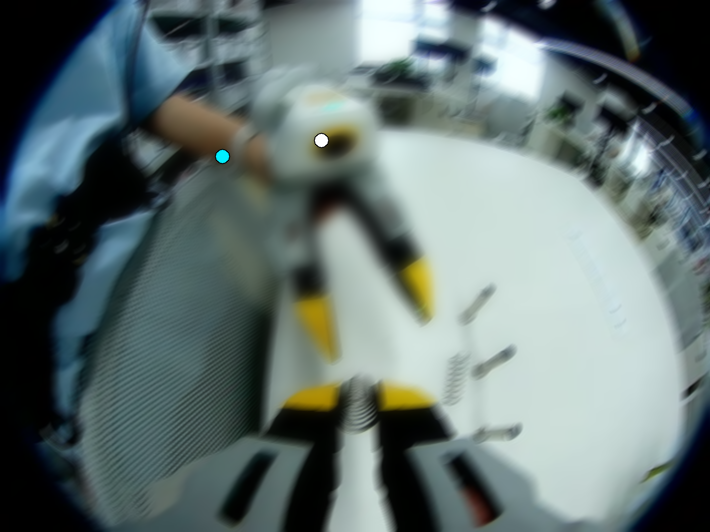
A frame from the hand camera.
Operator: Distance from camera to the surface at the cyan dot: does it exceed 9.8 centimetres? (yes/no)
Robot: Yes.
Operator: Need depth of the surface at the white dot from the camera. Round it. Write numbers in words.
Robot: Twelve centimetres.
